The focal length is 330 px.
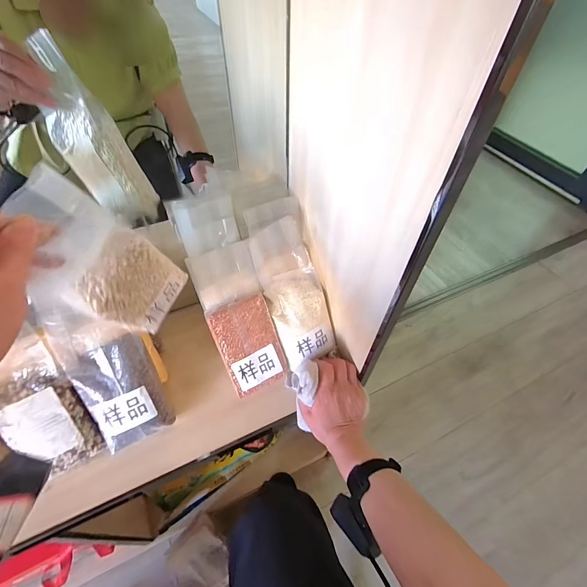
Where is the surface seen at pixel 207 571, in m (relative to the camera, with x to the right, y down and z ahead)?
(-0.179, 0.580, 0.680)

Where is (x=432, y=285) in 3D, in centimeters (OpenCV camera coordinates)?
(62.0, -3.5, 145.4)

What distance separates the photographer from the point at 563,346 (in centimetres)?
139.6

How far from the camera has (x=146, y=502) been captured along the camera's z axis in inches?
31.66

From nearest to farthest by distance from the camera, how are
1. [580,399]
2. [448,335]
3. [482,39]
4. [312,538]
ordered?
[482,39], [312,538], [448,335], [580,399]

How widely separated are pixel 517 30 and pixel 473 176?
233.5 cm

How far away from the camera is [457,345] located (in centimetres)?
122.8

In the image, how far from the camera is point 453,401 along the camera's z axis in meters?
1.16

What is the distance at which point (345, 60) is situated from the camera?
0.30 metres

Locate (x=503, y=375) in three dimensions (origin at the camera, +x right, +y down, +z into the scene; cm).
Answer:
(75.2, 29.3, 116.6)

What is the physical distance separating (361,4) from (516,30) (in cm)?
14.9

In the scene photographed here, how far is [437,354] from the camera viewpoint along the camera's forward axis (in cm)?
124.4

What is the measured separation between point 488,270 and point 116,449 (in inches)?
62.27

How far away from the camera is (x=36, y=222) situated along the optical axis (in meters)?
0.23

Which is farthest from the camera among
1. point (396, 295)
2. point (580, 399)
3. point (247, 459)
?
point (580, 399)

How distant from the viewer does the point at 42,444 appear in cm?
42.0

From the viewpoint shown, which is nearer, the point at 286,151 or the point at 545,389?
the point at 286,151

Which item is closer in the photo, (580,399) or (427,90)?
(427,90)

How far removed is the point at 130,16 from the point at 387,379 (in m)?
1.32

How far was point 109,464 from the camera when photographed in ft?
1.55

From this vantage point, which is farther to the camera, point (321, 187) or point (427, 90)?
point (321, 187)

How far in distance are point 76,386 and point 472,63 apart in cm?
52.7

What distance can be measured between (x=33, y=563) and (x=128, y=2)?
1.21 meters
